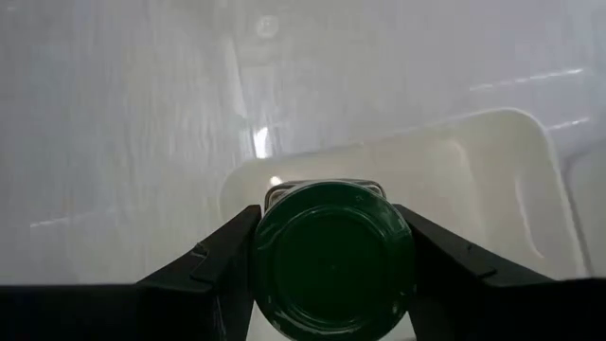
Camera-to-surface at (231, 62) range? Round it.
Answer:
26 centimeters.
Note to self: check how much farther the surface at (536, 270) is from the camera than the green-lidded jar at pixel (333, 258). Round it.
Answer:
17 centimeters.
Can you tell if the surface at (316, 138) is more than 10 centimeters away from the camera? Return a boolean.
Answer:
True
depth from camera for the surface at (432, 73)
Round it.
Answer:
25 centimeters.
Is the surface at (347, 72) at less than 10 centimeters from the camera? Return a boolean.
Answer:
False
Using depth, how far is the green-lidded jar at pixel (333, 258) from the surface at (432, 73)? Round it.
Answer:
22 centimeters.
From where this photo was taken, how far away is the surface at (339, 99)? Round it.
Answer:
26 centimeters.
